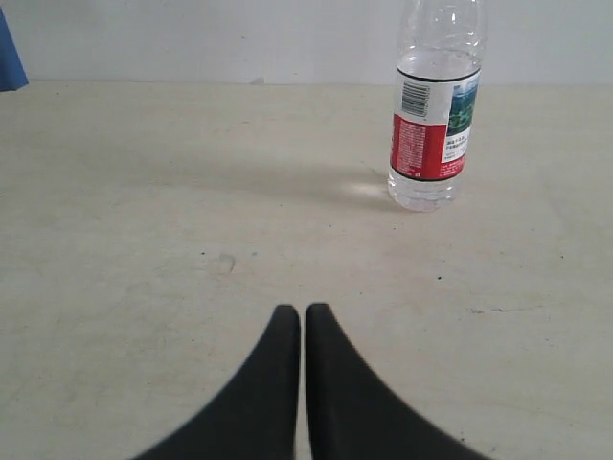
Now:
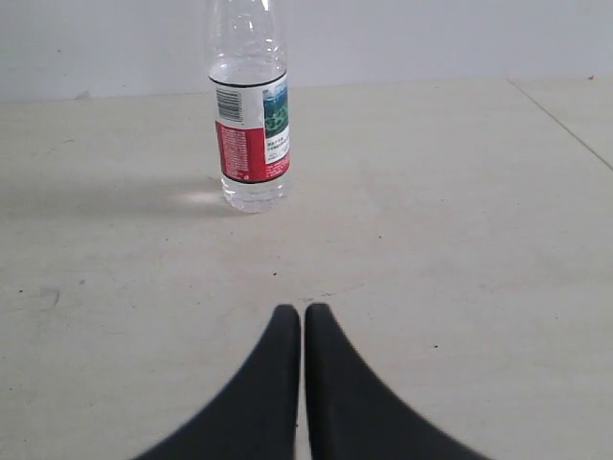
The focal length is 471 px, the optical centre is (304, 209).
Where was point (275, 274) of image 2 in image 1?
[440, 278]
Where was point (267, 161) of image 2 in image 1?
[443, 160]
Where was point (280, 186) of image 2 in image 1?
[450, 187]
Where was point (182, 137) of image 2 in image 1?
[347, 128]
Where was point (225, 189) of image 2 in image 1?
[391, 183]
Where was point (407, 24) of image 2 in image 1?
[609, 23]
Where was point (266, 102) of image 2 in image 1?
[455, 98]
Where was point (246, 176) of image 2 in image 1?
[418, 173]
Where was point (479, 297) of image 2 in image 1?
out of view
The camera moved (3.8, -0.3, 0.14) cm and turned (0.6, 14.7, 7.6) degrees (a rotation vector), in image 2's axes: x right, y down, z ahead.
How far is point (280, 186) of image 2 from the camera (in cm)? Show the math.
In image 1: (450, 187)
Lens distortion: small
Without the rotation = (450, 187) rotated by (-0.6, -14.7, -7.6) degrees = (321, 182)
Disparity in x = 321 - 280 = 41 px
Pixels from centre = 321 - 304 = 17 px
Depth = (focal length · move right - pixels from centre · move ahead) / disparity = (471 · 3.8 - 17 · 0.14) / 41 = (1789.8 - 2.38) / 41 = 1787.42 / 41 = 43.6 cm
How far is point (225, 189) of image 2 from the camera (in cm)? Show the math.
In image 1: (391, 183)
Lens distortion: small
Without the rotation = (391, 183) rotated by (-0.6, -14.7, -7.6) degrees = (266, 185)
Disparity in x = 266 - 225 = 41 px
Pixels from centre = 266 - 304 = -38 px
Depth = (focal length · move right - pixels from centre · move ahead) / disparity = (471 · 3.8 - (-38) · 0.14) / 41 = (1789.8 - (-5.32)) / 41 = 1795.12 / 41 = 43.8 cm
